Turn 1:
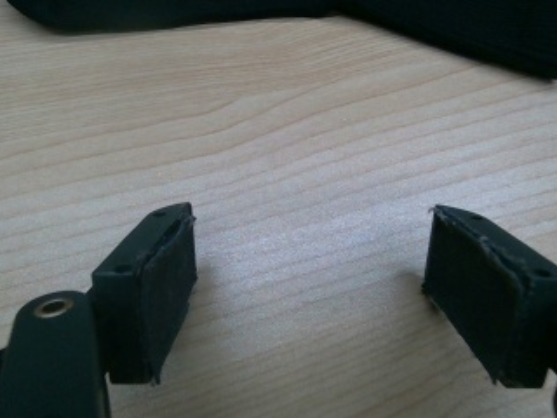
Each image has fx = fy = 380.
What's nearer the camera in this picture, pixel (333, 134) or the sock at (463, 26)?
Pixel (333, 134)
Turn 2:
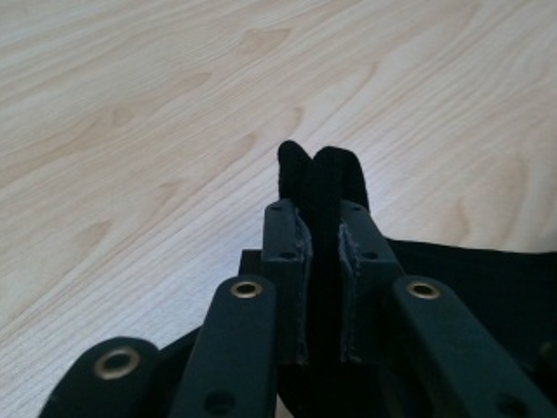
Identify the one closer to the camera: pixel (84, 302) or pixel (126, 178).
Pixel (84, 302)
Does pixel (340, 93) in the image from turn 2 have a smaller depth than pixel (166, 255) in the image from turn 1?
No
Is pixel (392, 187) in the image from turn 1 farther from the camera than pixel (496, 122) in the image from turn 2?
No
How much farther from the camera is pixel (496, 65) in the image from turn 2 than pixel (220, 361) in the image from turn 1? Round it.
14 cm
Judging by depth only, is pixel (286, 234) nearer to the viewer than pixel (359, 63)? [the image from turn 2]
Yes
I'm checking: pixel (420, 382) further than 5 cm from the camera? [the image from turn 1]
Yes
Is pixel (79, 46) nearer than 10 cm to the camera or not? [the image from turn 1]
No
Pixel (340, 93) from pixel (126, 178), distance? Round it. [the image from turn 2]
13 cm
